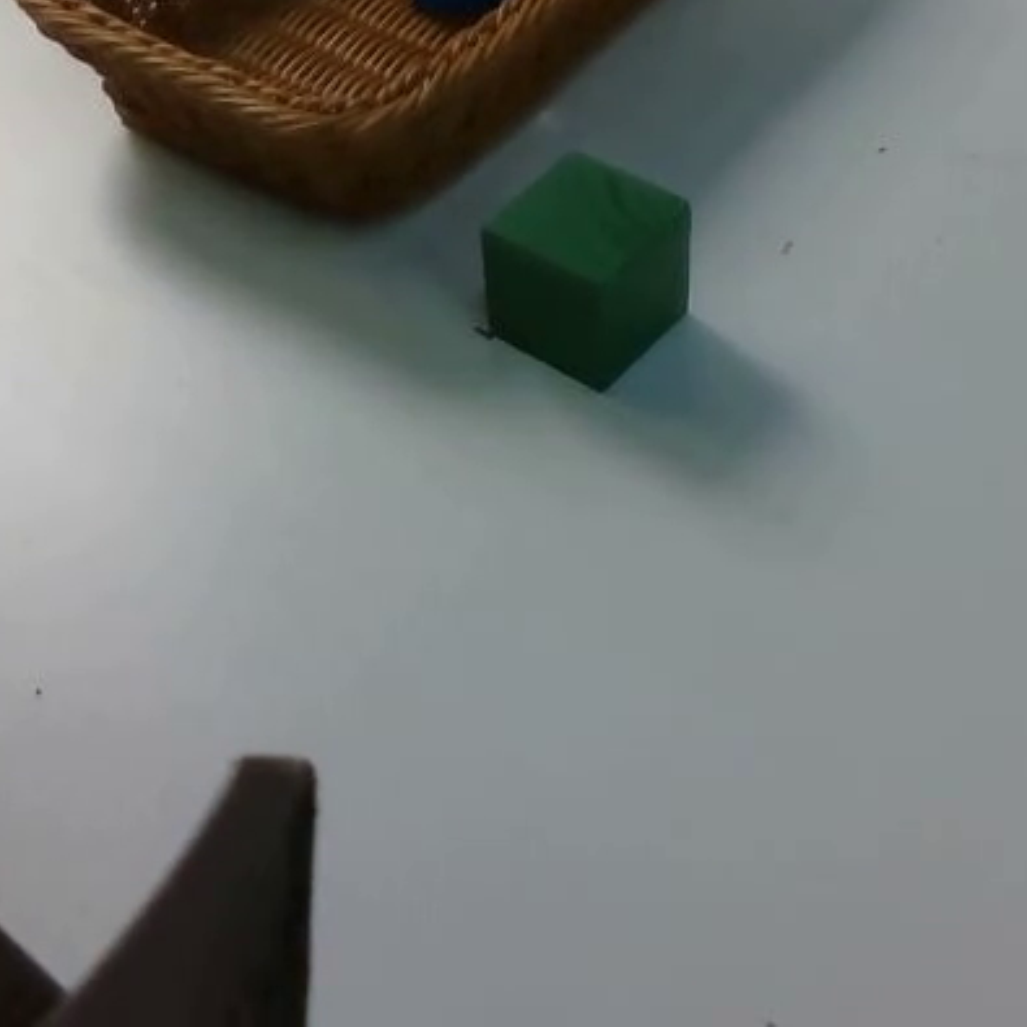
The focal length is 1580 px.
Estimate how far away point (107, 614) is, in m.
0.491
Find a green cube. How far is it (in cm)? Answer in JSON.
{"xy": [591, 248], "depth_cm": 50.5}
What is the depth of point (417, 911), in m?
0.417
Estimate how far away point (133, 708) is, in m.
0.467
